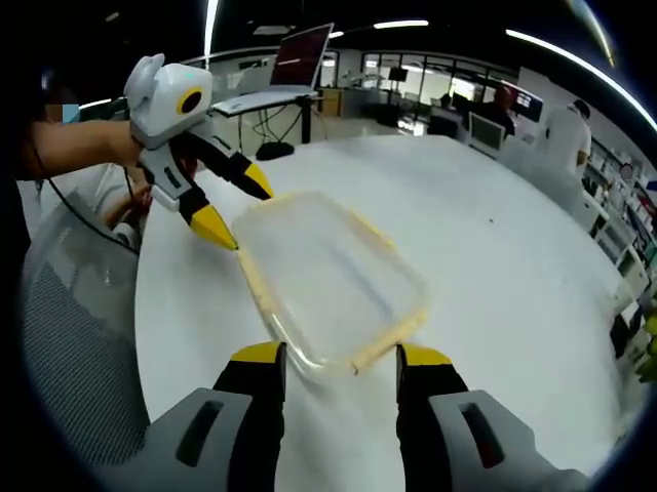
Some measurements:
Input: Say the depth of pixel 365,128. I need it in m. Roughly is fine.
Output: approx. 3.7 m
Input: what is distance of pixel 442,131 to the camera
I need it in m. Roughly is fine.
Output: approx. 3.4 m
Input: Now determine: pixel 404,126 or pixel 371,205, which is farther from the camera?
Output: pixel 404,126
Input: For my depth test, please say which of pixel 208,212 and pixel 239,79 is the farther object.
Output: pixel 239,79
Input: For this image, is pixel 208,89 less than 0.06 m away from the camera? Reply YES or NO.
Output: NO
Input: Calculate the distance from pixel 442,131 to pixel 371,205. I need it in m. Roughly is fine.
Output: approx. 4.2 m
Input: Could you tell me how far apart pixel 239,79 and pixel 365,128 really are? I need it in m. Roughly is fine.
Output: approx. 3.5 m
